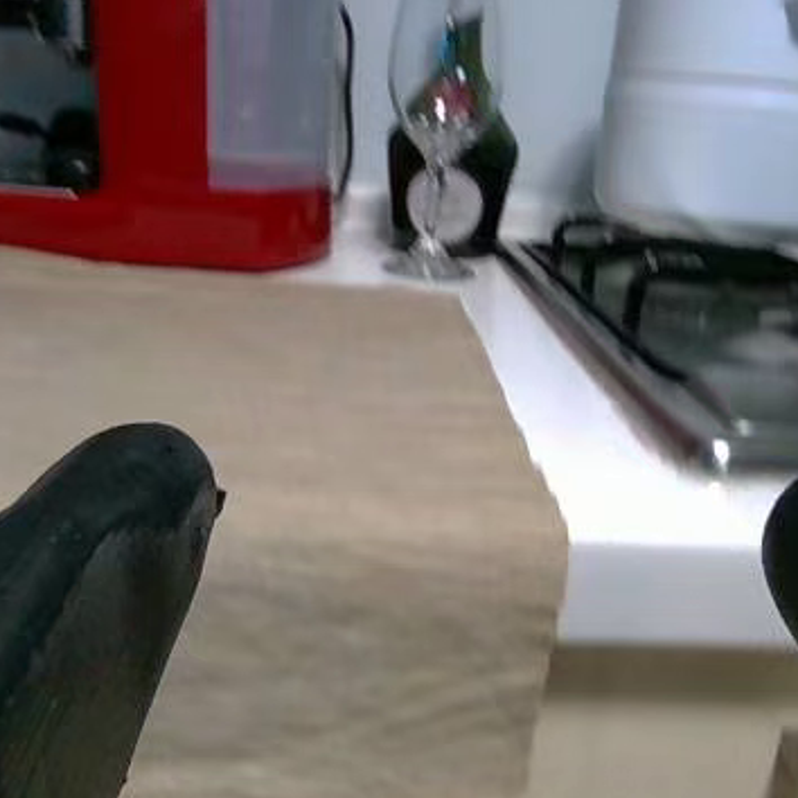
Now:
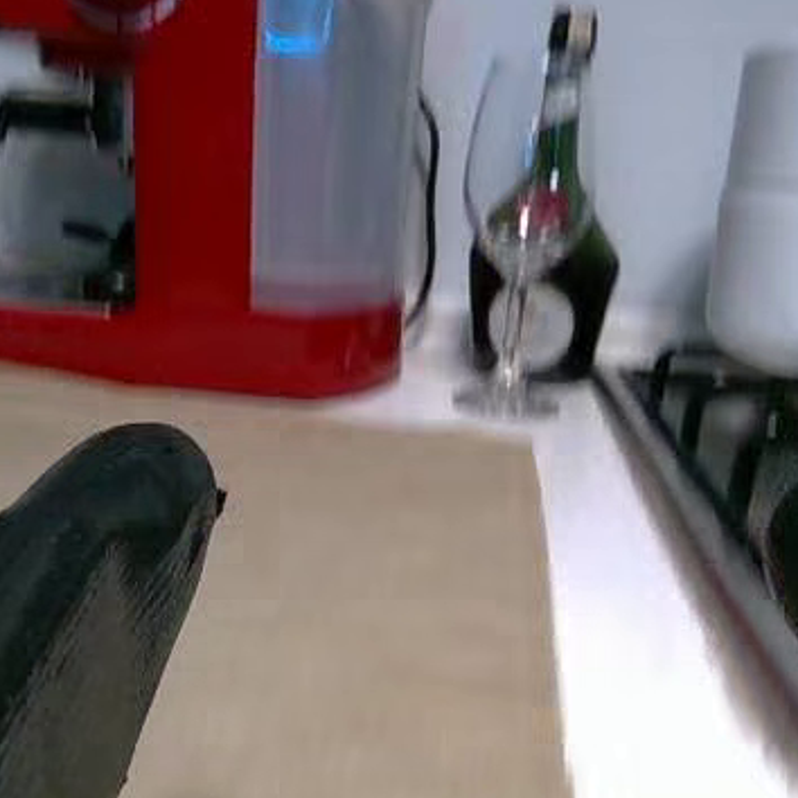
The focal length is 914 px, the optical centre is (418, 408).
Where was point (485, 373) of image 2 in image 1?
[406, 248]
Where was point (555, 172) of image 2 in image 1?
[460, 68]
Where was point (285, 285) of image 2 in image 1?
[240, 165]
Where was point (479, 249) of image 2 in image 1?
[403, 134]
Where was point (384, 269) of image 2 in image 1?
[319, 156]
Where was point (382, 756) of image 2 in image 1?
[407, 466]
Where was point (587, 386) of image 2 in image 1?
[494, 259]
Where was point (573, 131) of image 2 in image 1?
[477, 30]
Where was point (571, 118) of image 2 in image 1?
[475, 17]
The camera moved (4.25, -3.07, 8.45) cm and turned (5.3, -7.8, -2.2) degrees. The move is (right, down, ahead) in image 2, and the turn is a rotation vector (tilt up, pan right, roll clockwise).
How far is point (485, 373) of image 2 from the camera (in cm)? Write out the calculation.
Same point in image 1: (406, 248)
Lens distortion: small
Without the rotation = (406, 248) rotated by (-5.3, 7.8, 2.2) degrees = (535, 335)
Shift in x = 535 − 485 = 50 px
Pixels from centre = 535 − 418 = 117 px
Depth = (focal length × move right − pixels from centre × move ahead) / shift = (914 × 4.25 − 117 × 8.45) / 50 = (3884.5 − 988.65) / 50 = 2895.85 / 50 = 57.9 cm
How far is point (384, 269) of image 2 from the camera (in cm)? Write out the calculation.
Same point in image 1: (319, 156)
Lens distortion: small
Without the rotation = (319, 156) rotated by (-5.3, 7.8, 2.2) degrees = (453, 245)
Shift in x = 453 − 384 = 69 px
Pixels from centre = 453 − 418 = 35 px
Depth = (focal length × move right − pixels from centre × move ahead) / shift = (914 × 4.25 − 35 × 8.45) / 69 = (3884.5 − 295.75) / 69 = 3588.75 / 69 = 52.0 cm
